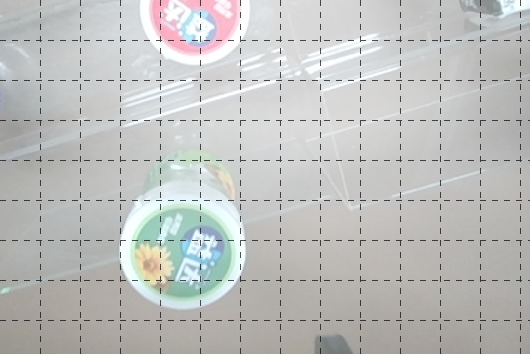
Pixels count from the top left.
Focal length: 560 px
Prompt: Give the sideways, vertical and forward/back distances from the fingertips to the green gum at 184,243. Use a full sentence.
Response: Getting the fingertips onto the green gum at 184,243 requires moving 0.7cm to the right, 0.1cm up and 8.8cm forward.

